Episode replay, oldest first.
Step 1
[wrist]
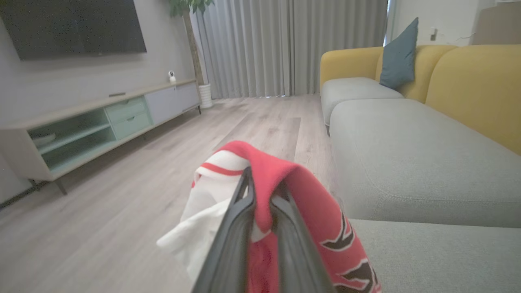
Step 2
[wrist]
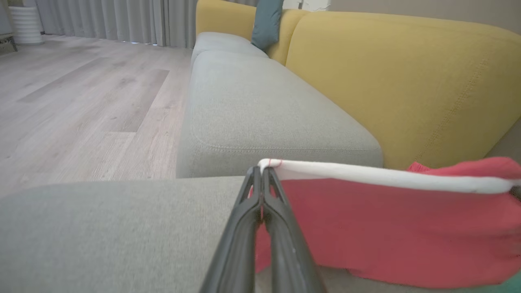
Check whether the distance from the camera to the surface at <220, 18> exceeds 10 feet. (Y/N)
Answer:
N
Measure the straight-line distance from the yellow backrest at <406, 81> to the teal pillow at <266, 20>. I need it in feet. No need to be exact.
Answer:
approximately 4 feet
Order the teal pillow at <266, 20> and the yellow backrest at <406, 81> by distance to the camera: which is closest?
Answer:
the yellow backrest
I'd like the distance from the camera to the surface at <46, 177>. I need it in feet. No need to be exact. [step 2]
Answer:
approximately 2 feet
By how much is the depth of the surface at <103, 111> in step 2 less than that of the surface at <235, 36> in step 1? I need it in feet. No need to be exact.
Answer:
8 feet
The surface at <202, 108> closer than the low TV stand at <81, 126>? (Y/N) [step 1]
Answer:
N
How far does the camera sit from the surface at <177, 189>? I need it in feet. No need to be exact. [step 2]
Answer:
approximately 1 foot
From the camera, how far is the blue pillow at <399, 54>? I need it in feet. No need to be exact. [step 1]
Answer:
approximately 5 feet
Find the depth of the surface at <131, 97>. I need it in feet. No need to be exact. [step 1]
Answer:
approximately 6 feet
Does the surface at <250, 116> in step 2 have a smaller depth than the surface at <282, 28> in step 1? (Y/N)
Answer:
Y
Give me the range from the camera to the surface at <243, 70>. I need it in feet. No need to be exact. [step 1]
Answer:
approximately 12 feet
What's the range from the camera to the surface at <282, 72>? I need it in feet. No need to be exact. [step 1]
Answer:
approximately 11 feet
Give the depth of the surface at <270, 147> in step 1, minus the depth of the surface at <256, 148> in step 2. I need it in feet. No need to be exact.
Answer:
4 feet
